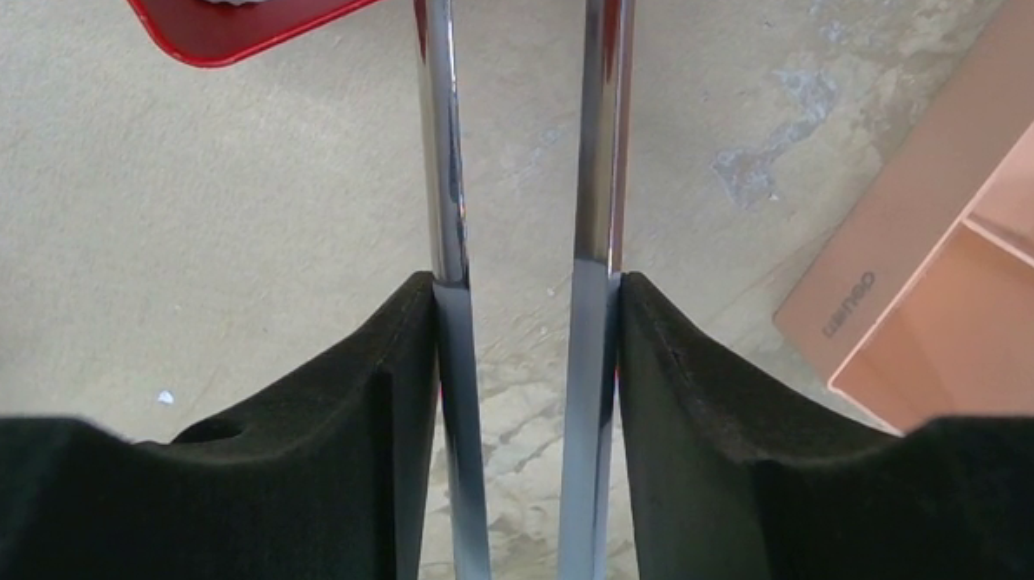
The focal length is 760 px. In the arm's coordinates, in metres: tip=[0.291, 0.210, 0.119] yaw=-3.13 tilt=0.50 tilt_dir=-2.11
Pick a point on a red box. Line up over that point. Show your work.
Red box: pixel (212, 35)
Where the gripper would land: (529, 285)
Gap right in the picture ≈ -0.057 m
Gap up in the picture ≈ 0.039 m
Picture right, in the arm's axes = (cos(yaw), sin(yaw)) = (cos(-3.13), sin(-3.13)) = (-1.000, -0.012)
Picture up, in the arm's axes = (-sin(yaw), cos(yaw)) = (0.012, -1.000)
Move = gap right · picture right + gap up · picture up = -0.057 · (-1.000, -0.012) + 0.039 · (0.012, -1.000) = (0.057, -0.038) m
New position = tip + move = (0.291, 0.210) + (0.057, -0.038) = (0.348, 0.172) m
Length of the move = √(0.057² + (-0.038)²) = 0.069 m
Lined up already (within 0.02 m)? 0.069 ≥ 0.02, so no
